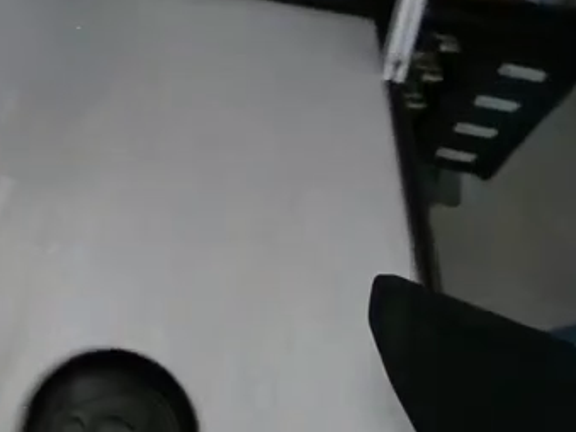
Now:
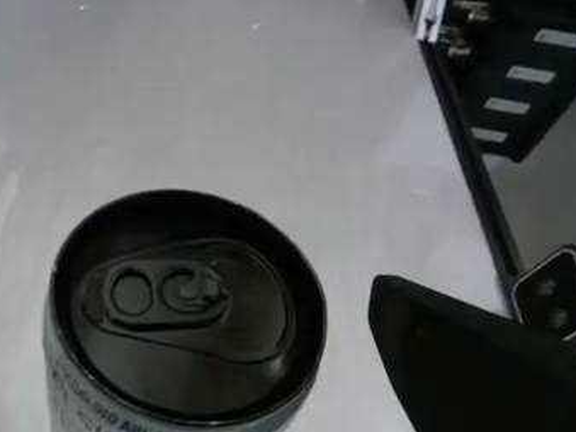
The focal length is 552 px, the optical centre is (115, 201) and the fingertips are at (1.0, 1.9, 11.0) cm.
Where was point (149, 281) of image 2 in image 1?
[84, 427]
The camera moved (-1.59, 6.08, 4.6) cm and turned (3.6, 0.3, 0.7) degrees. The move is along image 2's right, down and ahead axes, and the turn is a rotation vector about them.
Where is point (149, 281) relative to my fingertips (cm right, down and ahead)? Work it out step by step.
Same point in image 1: (84, 427)
Lens distortion: small
Corrected for the turn = (84, 427) rotated by (-3.6, -0.3, -0.7) degrees = (83, 469)
Disparity in y = 469 - 281 = 188 px
Pixels from centre = 469 - 201 = 268 px
Depth = (focal length * move down - pixels from centre * move ahead) / disparity = (552 * 6.08 - 268 * 4.6) / 188 = (3356.16 - 1232.8) / 188 = 2123.36 / 188 = 11.3 cm
Right of the camera = (x - centre x) * depth / focal length = (149 - 115) * 11.3 / 552 = 0.7 cm
Down from the camera = (y - centre y) * depth / focal length = (281 - 201) * 11.3 / 552 = 1.6 cm
Offset = (right, down, depth) - fingertips = (0.7, 1.6, 11.3) - (1.0, 1.9, 11.0) = (-0.3, -0.3, 0.3) cm
Between the fingers? yes
